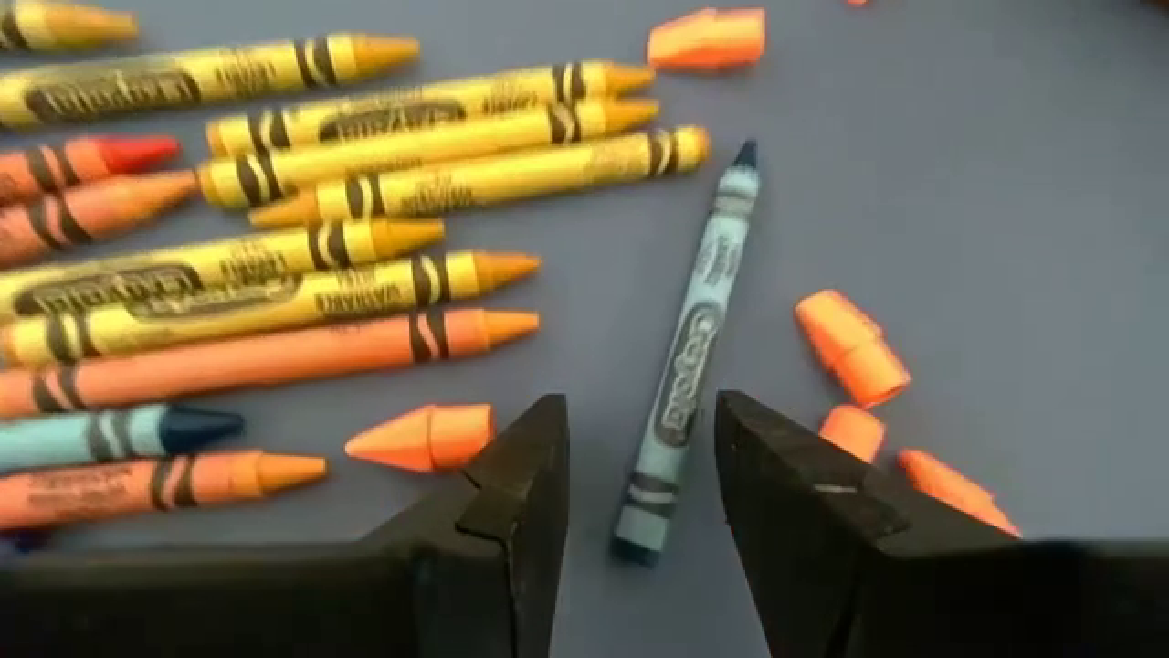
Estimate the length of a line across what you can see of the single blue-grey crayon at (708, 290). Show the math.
Physical span ≈ 8.9 cm
Edges: (631, 562), (751, 140)
Span in pixels = √((751 - 631)² + (562 - 140)²) = 439 px
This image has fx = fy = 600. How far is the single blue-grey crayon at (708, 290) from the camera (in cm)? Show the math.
Distance = focal length · physical span / span in pixels = 600 · 8.9 / 439 = 12.2 cm
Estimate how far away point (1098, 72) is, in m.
0.154
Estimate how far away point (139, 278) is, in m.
0.104
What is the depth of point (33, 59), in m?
0.117
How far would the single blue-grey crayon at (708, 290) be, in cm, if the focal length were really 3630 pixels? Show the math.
Distance = focal length · physical span / span in pixels = 3630 · 8.9 / 439 = 73.6 cm
